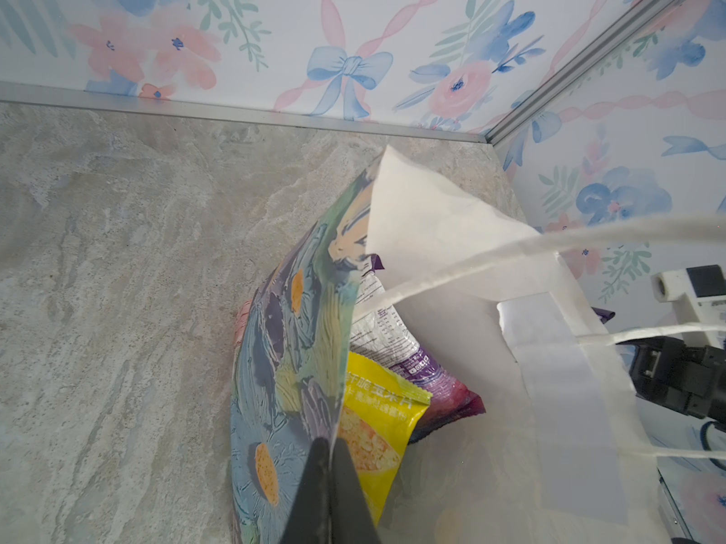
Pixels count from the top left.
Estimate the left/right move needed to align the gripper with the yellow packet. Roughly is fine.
34 millimetres right

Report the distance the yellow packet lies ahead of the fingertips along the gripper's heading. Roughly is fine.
about 81 millimetres

